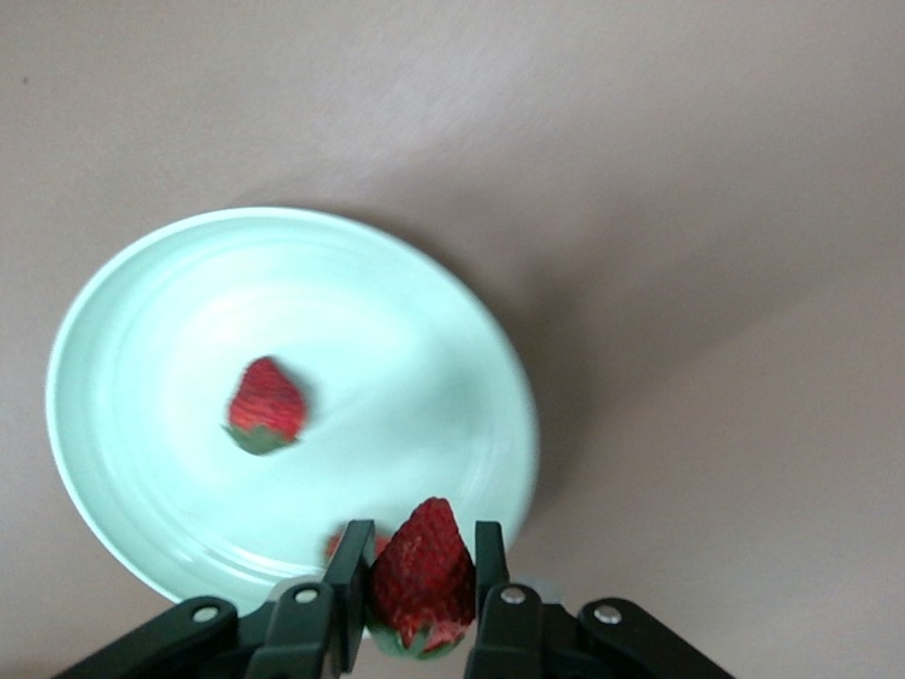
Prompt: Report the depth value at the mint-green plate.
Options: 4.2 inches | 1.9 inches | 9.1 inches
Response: 9.1 inches

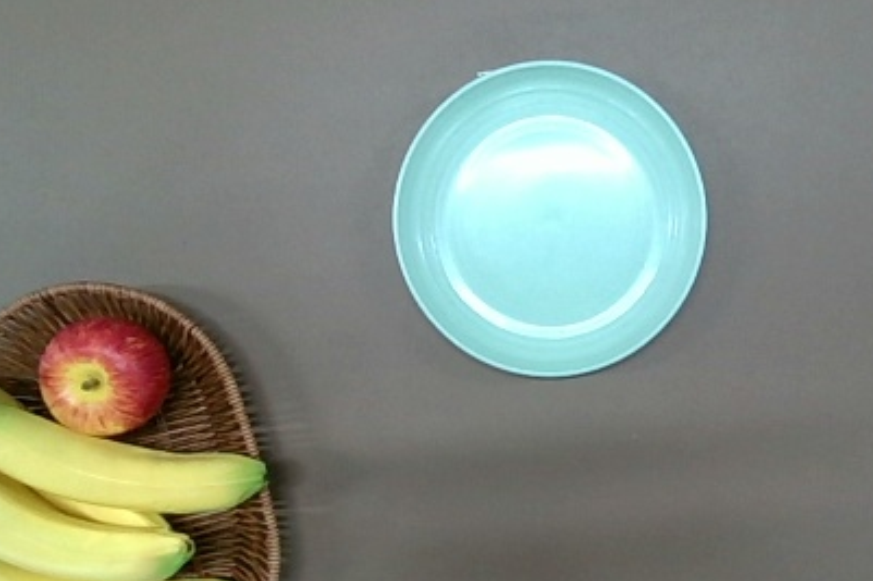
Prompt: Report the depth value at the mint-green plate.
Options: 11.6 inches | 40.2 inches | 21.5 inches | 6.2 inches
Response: 21.5 inches

